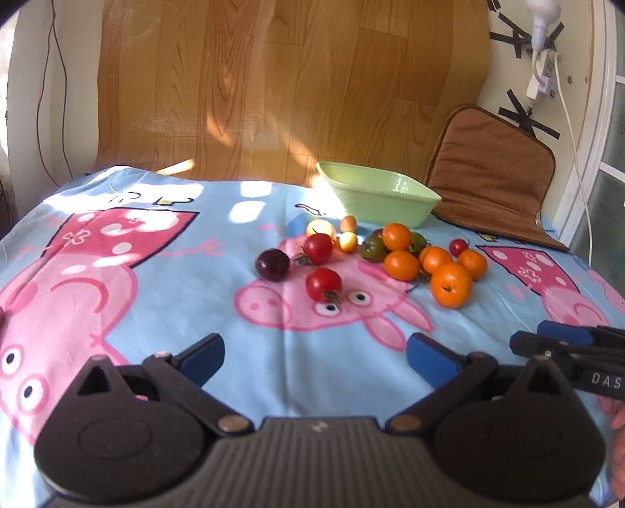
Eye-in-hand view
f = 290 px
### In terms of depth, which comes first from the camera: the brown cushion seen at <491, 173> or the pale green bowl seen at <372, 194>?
the pale green bowl

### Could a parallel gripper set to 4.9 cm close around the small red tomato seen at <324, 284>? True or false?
true

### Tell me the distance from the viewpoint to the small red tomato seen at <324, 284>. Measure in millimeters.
roughly 227 mm

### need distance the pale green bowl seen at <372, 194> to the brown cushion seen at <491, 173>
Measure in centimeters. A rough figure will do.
roughly 38 cm

